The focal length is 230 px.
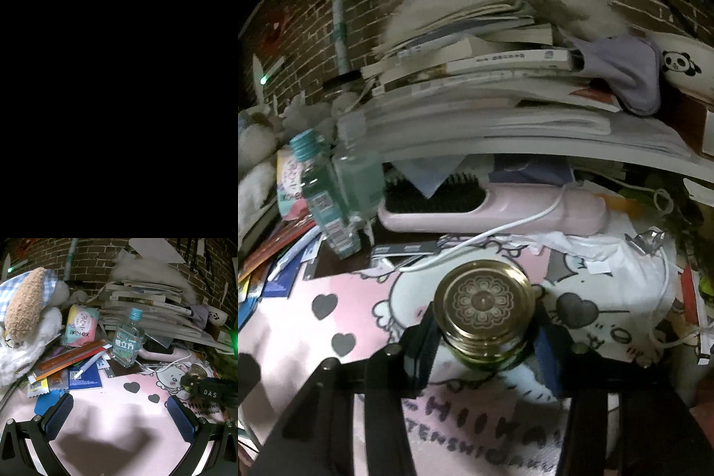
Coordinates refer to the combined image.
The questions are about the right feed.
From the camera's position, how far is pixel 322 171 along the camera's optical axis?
13.3cm

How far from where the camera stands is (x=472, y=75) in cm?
17.2

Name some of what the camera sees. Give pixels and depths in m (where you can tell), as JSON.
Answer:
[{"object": "panda bowl", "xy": [695, 73]}, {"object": "pink hairbrush", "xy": [487, 209], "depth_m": 0.168}, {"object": "pink cartoon mat", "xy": [303, 329], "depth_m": 0.130}, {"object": "gold patterned lid", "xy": [483, 303], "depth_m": 0.092}]

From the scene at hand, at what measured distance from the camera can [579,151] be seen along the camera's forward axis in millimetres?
141

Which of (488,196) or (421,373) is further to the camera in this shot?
(488,196)

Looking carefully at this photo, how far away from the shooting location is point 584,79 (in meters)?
0.161

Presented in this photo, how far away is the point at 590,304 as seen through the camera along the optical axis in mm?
134

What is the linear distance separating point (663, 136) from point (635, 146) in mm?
43

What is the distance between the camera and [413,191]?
17.4cm

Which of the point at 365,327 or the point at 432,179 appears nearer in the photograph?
the point at 365,327

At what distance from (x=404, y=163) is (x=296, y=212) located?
16.0 cm

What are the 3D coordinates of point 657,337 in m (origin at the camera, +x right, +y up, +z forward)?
(0.123, -0.067, 0.105)

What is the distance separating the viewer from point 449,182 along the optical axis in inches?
6.62

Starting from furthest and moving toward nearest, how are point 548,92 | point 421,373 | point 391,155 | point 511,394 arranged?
point 391,155, point 548,92, point 511,394, point 421,373

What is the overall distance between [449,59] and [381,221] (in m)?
0.177

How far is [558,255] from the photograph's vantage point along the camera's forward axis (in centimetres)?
16.6

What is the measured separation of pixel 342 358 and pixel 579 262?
18.9 cm

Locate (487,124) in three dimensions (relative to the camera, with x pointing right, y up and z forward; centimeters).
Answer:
(0.8, 8.7, 15.7)
